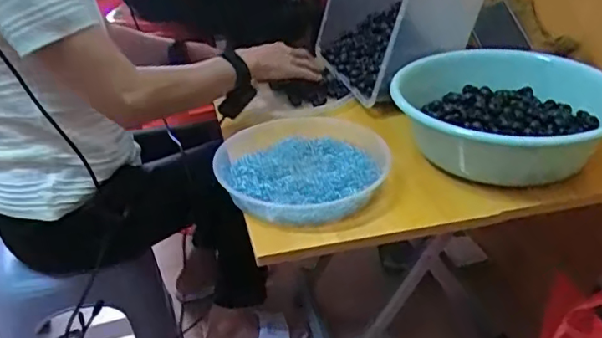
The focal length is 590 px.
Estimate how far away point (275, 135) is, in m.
0.753
